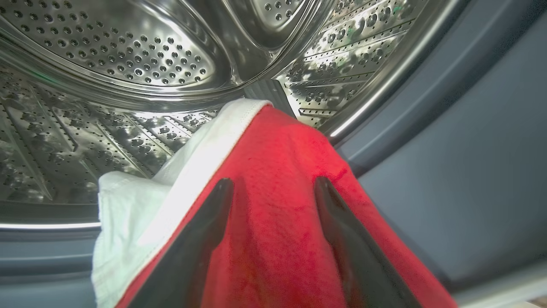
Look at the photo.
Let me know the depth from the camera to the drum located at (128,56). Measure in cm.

Looks like 31.1 cm.

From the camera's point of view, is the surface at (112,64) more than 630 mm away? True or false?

false

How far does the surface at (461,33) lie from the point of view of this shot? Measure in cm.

Around 18.6 cm.

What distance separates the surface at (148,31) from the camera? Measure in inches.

That's 11.6 in.

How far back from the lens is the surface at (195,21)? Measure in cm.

The camera is 30.5 cm from the surface at (195,21).

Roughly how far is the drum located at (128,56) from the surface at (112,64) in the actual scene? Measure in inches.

Somewhere around 1.2 in.

